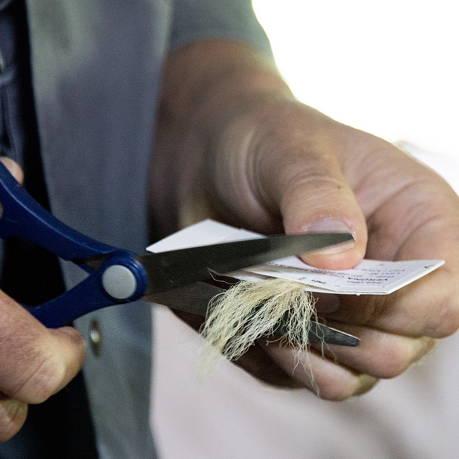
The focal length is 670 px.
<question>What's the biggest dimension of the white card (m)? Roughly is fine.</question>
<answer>0.10 meters</answer>
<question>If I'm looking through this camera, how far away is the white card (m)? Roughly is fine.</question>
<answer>0.22 meters</answer>
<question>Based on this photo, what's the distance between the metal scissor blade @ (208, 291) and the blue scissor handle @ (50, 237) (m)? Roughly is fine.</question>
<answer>0.06 meters</answer>
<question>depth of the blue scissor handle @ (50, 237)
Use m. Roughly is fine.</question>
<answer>0.23 meters</answer>
